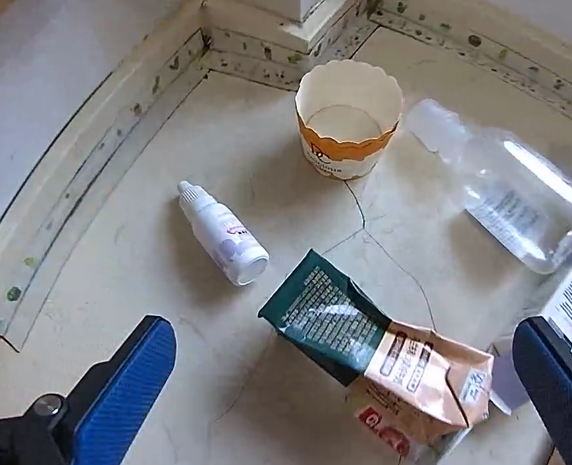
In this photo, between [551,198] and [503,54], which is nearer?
[551,198]

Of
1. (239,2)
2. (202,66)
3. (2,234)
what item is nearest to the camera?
(2,234)

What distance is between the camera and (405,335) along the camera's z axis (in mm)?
171

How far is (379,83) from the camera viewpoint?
0.717ft

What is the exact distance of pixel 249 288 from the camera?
21.3cm

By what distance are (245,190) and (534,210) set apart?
0.175 metres

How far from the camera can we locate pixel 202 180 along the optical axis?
0.234 meters

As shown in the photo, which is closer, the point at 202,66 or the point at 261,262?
the point at 261,262

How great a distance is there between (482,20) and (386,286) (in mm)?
189

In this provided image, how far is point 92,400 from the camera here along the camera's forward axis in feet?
0.233

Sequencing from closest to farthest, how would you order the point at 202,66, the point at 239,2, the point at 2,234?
the point at 2,234 → the point at 239,2 → the point at 202,66

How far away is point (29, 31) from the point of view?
0.146 metres

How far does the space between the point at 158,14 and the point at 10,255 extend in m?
0.171

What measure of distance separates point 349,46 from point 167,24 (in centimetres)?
12.4

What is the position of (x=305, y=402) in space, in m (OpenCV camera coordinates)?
(0.008, 0.085, 0.190)

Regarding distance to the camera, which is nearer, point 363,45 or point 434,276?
point 434,276

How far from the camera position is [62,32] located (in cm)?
16.6

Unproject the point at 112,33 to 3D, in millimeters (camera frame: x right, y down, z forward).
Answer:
(-104, -112, 199)

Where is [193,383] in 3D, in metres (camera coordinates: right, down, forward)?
(-0.049, 0.077, 0.194)

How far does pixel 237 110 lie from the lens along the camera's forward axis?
0.250 m

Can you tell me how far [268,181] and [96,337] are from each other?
0.437ft

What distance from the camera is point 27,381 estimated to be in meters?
0.194

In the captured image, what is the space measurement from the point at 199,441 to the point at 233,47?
9.47 inches
